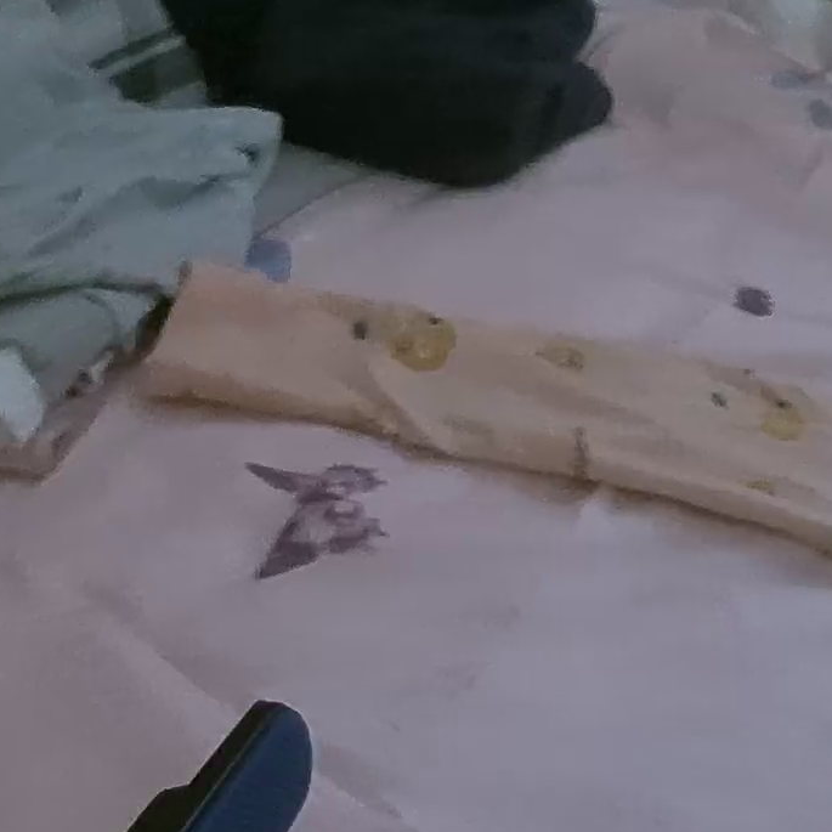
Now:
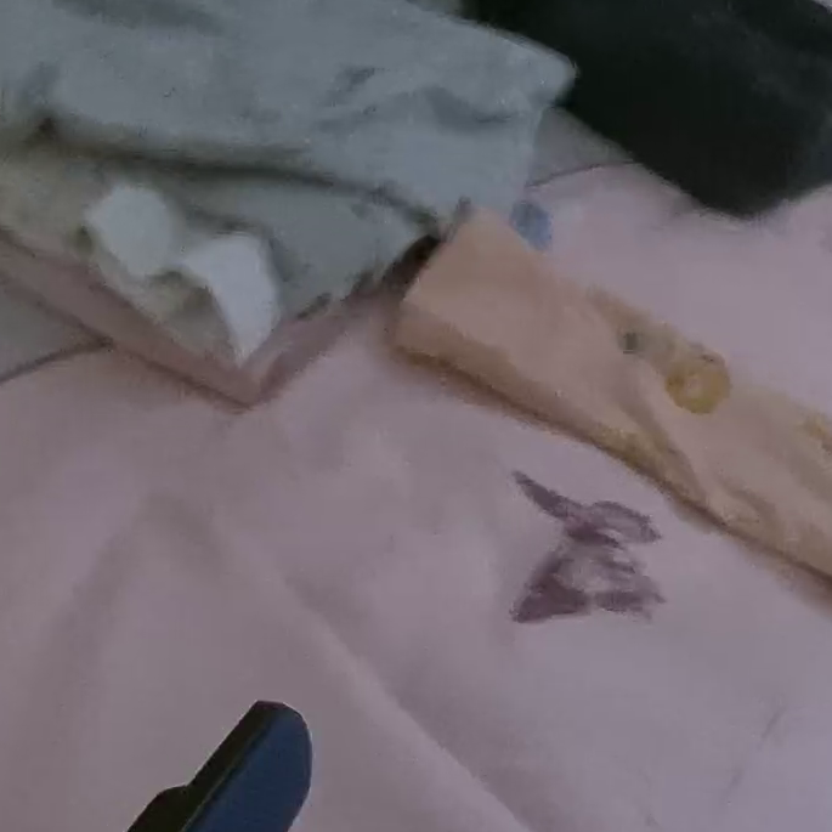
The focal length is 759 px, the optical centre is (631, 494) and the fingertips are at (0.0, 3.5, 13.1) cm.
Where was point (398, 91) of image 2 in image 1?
[107, 195]
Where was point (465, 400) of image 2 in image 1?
[207, 420]
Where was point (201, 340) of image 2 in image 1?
out of view
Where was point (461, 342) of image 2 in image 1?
[194, 376]
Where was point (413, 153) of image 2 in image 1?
[134, 239]
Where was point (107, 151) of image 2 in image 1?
out of view
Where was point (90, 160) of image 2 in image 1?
out of view
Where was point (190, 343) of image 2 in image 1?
out of view
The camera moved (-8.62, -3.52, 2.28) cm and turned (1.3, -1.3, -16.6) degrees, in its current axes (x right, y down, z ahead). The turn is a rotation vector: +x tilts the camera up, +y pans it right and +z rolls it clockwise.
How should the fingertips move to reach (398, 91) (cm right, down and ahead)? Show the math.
Same point in image 1: (107, 195)
Lens distortion: too large to triangulate
Depth ≈ 22.4 cm
Right of the camera ≈ -7.9 cm
Down from the camera ≈ -13.8 cm
From the fingertips = (right, down, depth) - fingertips = (-7.9, -13.8, 22.4) - (0.0, 3.5, 13.1) = (-7.9, -17.3, 9.3) cm
Is that point where the fingertips would close? no
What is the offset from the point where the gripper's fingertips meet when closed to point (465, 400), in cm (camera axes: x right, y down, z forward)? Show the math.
Same point in image 1: (207, 420)
Lens distortion: too large to triangulate
Depth ≈ 22.9 cm
Right of the camera = (x - centre x) × depth / focal length = (465 - 631) × 22.9 / 759 = -5.0 cm
Down from the camera = (y - centre y) × depth / focal length = (400 - 494) × 22.9 / 759 = -2.8 cm
From the fingertips = (right, down, depth) - fingertips = (-5.0, -2.8, 22.9) - (0.0, 3.5, 13.1) = (-5.0, -6.3, 9.8) cm
Is that point where the fingertips would close? no
